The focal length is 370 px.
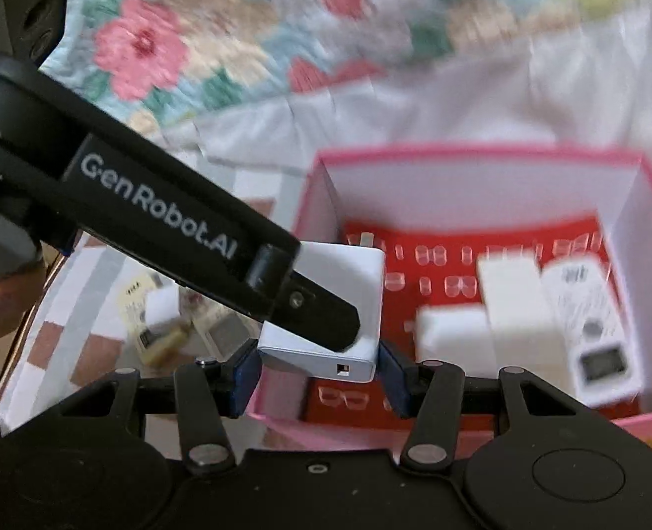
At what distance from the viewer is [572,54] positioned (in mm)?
233

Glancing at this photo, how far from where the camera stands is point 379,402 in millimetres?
233

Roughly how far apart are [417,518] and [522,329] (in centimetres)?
22.0

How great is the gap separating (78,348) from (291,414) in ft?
1.070

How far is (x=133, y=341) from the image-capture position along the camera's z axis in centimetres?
36.3

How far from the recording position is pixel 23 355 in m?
0.400

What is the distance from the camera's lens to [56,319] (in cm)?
42.3

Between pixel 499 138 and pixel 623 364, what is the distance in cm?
25.1

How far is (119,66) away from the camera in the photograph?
39.9 centimetres

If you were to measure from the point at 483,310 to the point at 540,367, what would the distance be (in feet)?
0.190

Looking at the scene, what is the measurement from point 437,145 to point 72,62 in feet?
1.618

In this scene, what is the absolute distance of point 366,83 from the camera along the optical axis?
32.7cm

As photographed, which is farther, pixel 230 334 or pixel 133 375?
pixel 230 334

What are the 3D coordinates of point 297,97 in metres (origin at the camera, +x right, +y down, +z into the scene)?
(-0.030, -0.179, 0.365)

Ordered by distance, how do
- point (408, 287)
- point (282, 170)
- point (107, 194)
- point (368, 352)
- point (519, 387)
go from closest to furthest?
point (107, 194), point (519, 387), point (368, 352), point (408, 287), point (282, 170)

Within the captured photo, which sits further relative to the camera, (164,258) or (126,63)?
(126,63)

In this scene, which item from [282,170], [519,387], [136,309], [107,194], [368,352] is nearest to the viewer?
[107,194]

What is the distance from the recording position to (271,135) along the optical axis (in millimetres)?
407

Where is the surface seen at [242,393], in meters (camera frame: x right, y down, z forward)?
(-0.024, 0.038, 0.102)

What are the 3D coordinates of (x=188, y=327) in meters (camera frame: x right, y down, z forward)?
(-0.136, 0.062, 0.345)

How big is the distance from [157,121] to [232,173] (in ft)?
0.431

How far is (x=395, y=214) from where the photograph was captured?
1.053 feet

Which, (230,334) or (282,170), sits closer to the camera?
(230,334)
